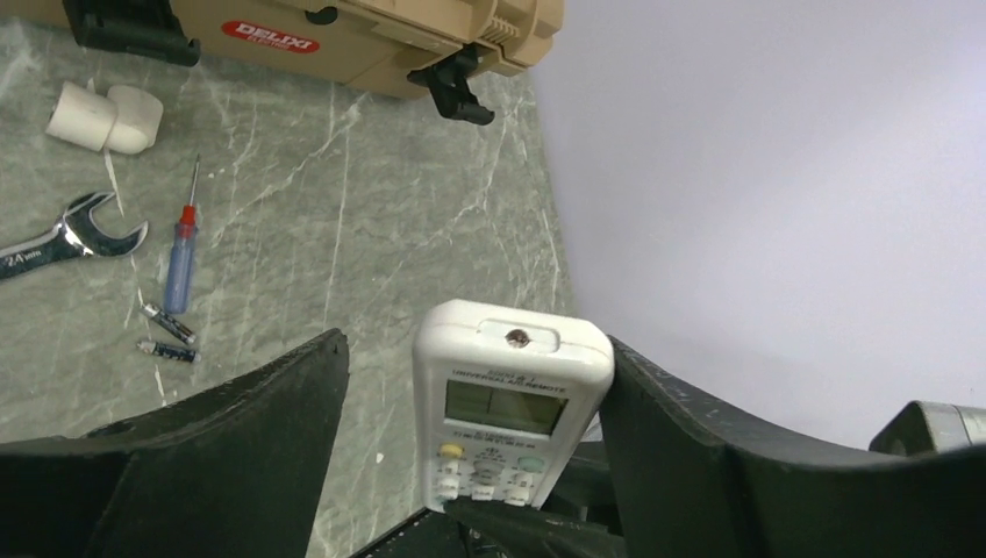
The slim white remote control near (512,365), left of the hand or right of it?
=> right
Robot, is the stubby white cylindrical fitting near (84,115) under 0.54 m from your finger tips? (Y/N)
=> Y
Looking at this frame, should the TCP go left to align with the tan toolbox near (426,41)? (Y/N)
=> Y
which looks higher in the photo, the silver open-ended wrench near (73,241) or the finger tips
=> the silver open-ended wrench near (73,241)
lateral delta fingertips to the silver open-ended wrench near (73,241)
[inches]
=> left 11.0 in
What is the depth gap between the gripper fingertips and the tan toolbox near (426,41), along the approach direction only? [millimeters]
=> 318 mm
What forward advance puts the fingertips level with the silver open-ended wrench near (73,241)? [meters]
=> 0.151 m
